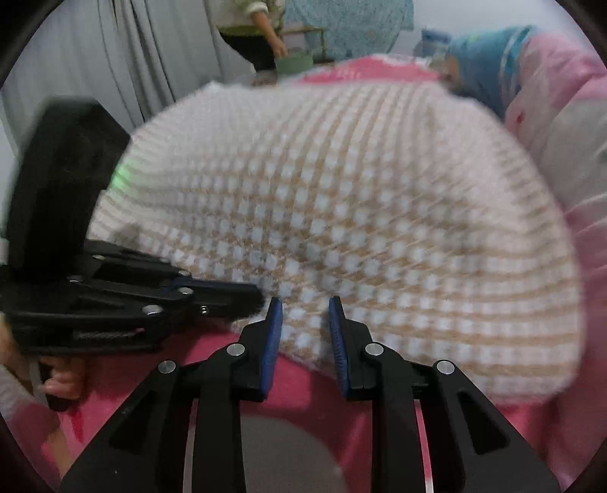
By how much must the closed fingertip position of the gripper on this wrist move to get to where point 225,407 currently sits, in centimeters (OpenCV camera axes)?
(-2.5, 0.7, -7.8)

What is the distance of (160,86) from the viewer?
1176 millimetres

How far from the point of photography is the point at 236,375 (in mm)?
68

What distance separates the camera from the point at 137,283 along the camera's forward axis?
0.357 feet

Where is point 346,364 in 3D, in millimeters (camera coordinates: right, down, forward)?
(13, 39, 74)

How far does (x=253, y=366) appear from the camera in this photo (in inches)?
2.87

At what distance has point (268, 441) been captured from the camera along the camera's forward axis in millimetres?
93

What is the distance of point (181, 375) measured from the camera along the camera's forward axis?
62 millimetres

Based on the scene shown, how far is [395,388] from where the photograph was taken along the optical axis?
2.31 inches

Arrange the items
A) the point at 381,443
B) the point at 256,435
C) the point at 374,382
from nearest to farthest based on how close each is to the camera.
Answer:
the point at 381,443, the point at 374,382, the point at 256,435

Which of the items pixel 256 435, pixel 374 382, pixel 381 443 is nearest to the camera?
pixel 381 443

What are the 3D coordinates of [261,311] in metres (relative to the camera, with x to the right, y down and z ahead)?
(-0.028, 0.035, 0.135)

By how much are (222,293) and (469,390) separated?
12.8 cm

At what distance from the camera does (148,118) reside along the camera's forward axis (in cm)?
123.2

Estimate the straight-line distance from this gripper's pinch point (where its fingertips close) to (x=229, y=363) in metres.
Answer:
0.066

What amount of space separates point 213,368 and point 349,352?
49mm

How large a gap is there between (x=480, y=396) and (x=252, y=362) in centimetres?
8.0

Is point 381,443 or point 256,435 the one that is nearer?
point 381,443

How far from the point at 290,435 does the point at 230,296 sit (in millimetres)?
88

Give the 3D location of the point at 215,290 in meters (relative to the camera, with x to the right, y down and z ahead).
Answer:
(-0.053, 0.021, 0.123)

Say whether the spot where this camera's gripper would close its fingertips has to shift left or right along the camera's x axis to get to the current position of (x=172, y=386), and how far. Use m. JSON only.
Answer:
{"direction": "left", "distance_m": 0.044}

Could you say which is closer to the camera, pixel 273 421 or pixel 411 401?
pixel 411 401

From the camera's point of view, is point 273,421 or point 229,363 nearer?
point 229,363

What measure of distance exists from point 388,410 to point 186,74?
2352 millimetres

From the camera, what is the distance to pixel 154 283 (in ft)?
0.384
